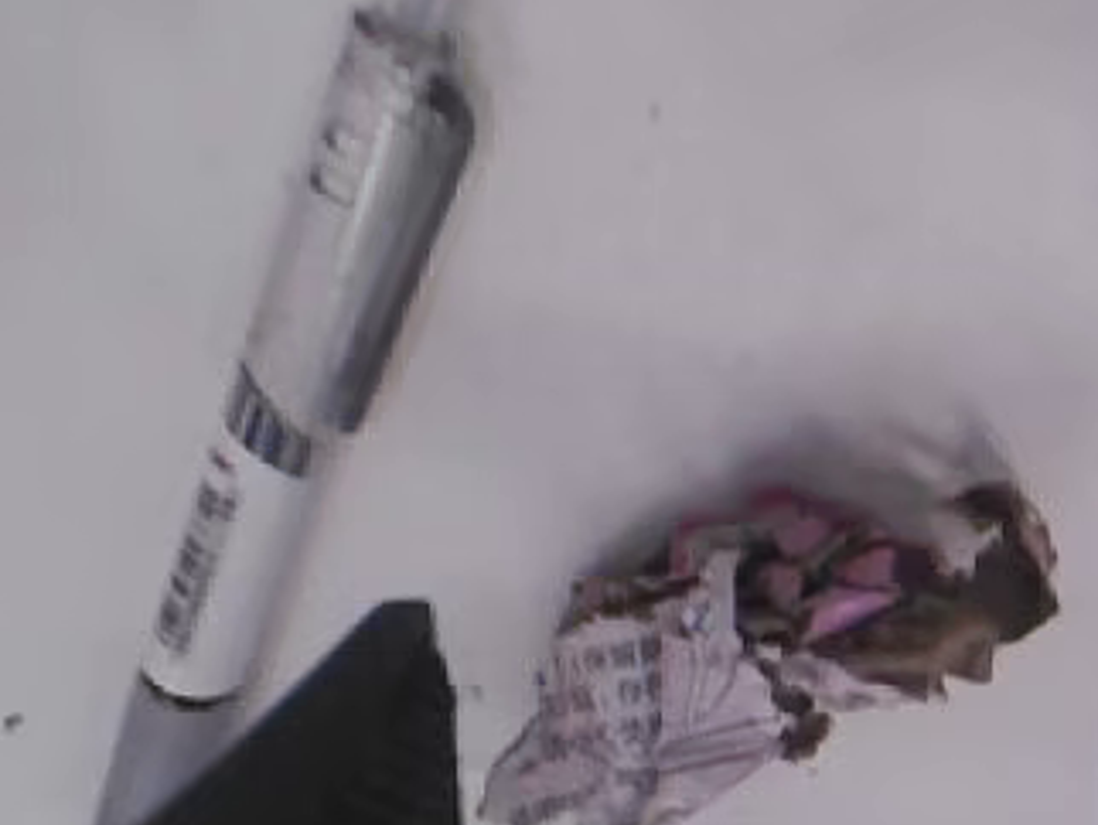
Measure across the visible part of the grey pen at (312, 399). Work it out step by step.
Real span ≈ 1.4 cm
Endpoints: (237, 374), (362, 417)
Span in pixels = sqrt((362 - 237)^2 + (417 - 374)^2) = 132 px
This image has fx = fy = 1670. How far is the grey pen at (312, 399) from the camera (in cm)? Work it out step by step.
Distance from the camera = focal length * real span / span in pixels = 1670 * 1.4 / 132 = 17.7 cm
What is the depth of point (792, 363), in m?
0.195
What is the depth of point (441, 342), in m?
0.191
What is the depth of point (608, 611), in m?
0.197
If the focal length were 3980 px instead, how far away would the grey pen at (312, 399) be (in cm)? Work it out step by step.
Distance from the camera = focal length * real span / span in pixels = 3980 * 1.4 / 132 = 42.2 cm
